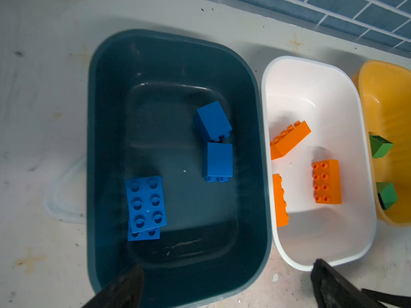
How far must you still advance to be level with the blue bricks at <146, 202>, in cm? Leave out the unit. 7.7
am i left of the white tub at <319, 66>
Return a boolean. true
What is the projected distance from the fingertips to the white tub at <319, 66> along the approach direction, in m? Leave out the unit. 0.205
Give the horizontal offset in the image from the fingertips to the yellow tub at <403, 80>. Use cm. right 31.1
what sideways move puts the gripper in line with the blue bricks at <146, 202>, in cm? left 7.7
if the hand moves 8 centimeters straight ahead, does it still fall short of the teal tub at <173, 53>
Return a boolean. true
